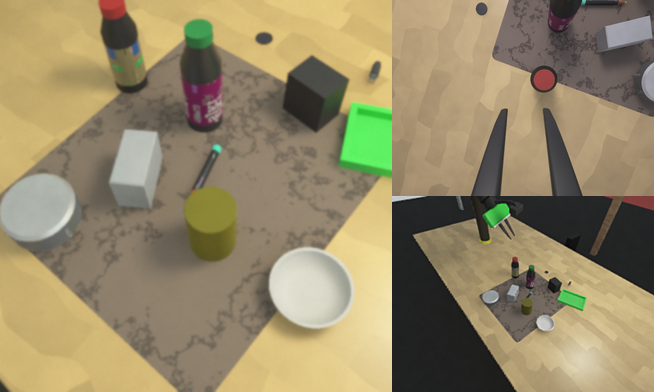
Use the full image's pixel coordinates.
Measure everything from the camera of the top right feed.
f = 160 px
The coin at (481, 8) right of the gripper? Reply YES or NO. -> NO
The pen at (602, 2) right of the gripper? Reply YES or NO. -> YES
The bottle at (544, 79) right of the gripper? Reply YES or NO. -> YES
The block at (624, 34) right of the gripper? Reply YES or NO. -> YES
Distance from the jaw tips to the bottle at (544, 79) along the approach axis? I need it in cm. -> 9.6 cm
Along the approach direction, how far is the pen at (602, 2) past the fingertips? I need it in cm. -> 26.7 cm
